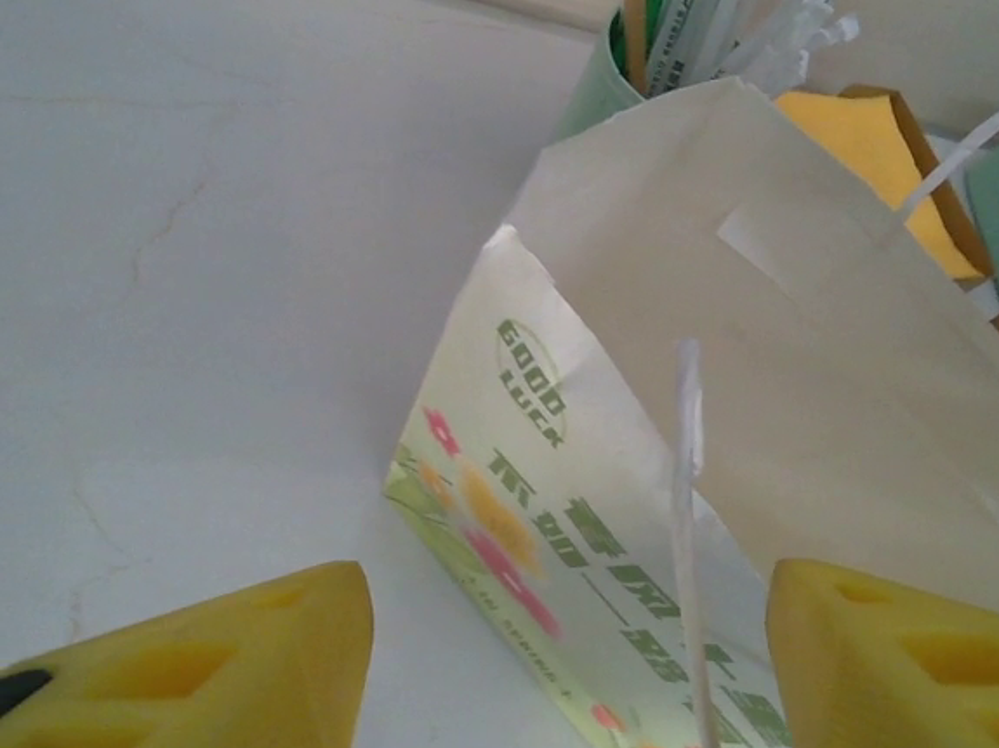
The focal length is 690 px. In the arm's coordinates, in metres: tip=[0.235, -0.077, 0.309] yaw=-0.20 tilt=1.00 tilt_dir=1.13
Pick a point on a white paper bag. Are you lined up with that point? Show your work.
White paper bag: pixel (681, 186)
Where the gripper would land if lowered straight down: (361, 687)
Offset right in the image ≈ 0.069 m
Offset up in the image ≈ 0.151 m
Image right, in the arm's axes = (cos(yaw), sin(yaw)) = (cos(-0.20), sin(-0.20)) = (0.980, -0.199)
Image up, in the arm's axes = (-sin(yaw), cos(yaw)) = (0.199, 0.980)
Move = offset right * image right + offset up * image up = 0.069 * (0.980, -0.199) + 0.151 * (0.199, 0.980) = (0.098, 0.134) m
Goal = tip + move = (0.235, -0.077) + (0.098, 0.134) = (0.333, 0.057) m
Distance to move = sqrt(0.098^2 + 0.134^2) = 0.166 m
Lined up (within 0.02 m)? 0.166 >= 0.02, so no
